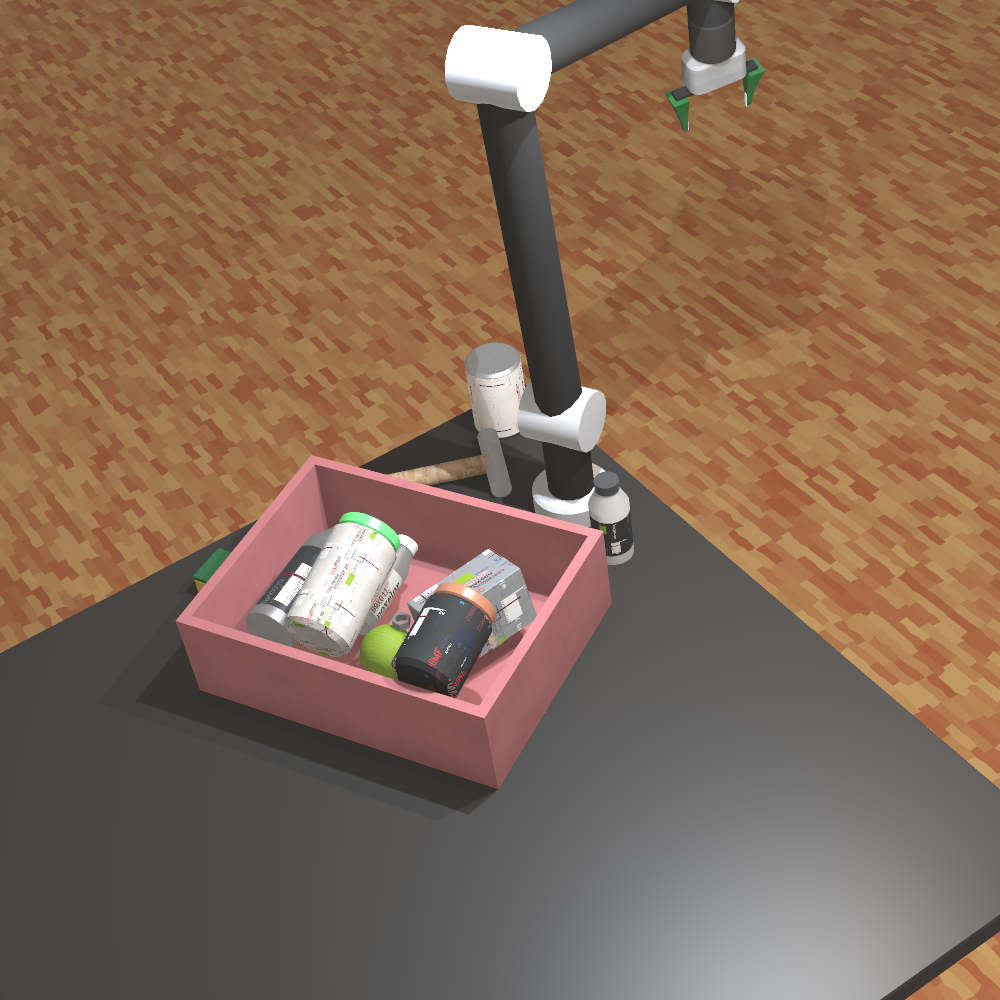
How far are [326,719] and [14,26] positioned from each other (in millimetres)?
3772

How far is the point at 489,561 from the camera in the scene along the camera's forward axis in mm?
2110

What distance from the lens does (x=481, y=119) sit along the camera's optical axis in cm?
188.9

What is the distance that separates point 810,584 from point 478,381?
1.116m

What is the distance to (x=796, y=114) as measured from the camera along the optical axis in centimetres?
440.6

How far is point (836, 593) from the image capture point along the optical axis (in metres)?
3.241

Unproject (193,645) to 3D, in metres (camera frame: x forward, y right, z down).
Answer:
(2.097, -0.353, 0.167)

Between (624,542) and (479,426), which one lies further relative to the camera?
(479,426)

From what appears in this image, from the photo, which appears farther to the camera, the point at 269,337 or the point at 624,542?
the point at 269,337

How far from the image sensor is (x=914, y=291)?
12.618 feet

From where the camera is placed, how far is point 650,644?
6.974 feet

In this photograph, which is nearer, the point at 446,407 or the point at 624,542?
the point at 624,542

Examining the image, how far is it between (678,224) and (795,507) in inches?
38.24

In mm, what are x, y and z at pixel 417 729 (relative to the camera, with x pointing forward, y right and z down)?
(1993, -90, 251)

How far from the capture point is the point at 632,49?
186.22 inches

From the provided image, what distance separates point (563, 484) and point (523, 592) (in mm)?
206

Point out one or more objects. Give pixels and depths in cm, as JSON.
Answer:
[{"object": "jar", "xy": [445, 640], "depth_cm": 195.3}, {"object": "can", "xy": [495, 387], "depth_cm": 236.4}]

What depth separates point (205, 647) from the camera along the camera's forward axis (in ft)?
6.850
